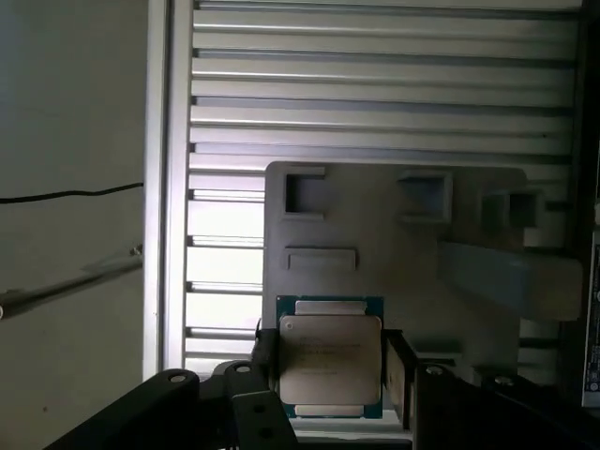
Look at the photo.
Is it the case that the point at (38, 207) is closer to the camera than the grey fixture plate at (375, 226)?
no
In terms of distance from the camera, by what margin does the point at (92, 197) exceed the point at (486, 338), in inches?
32.8
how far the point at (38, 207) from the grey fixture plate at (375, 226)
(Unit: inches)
48.1
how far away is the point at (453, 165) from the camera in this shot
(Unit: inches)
12.3
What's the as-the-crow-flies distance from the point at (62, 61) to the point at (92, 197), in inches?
16.9
